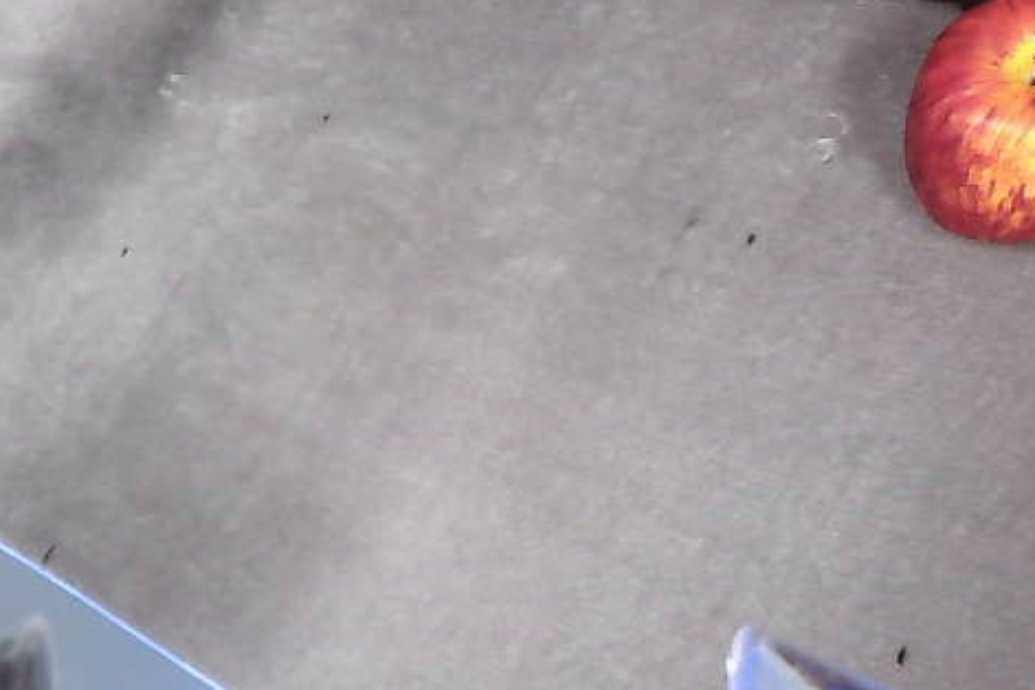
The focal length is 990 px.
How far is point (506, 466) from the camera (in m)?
0.390
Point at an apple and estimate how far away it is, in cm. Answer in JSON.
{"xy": [998, 110], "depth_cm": 30.6}
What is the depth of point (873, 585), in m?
0.330
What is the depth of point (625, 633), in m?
0.353
